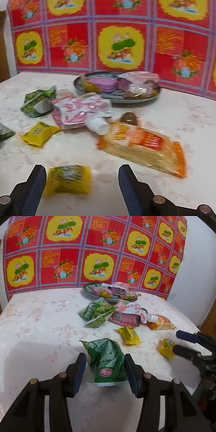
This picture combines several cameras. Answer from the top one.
How far away does the orange noodle packet at pixel [144, 149] sit from the point where this was shot? Give it in millimeters.
=> 155 mm.
When you look at this picture and think about how far things are from the camera, which would you say is nearer, the spot at pixel [193, 72] or the pink spouted pouch at pixel [83, 110]?
=> The pink spouted pouch at pixel [83, 110].
Report the depth value at the spot at pixel [59, 69]. Give it in millimeters.
=> 466 mm.
Report the depth value at the small yellow wrapped snack at pixel [68, 179]. Give it in millimeters.
=> 122 mm.
The spot at pixel [10, 121] and the spot at pixel [178, 114]: which of them is farther from the lens?
=> The spot at pixel [178, 114].
I want to know how far the spot at pixel [53, 123] is from the camera. Give it in millimeters.
=> 220 mm.
is the camera less than 720 mm away from the spot at pixel [125, 75]
=> Yes.
distance camera the spot at pixel [64, 37]
Give it in millimeters.
=> 413 mm.
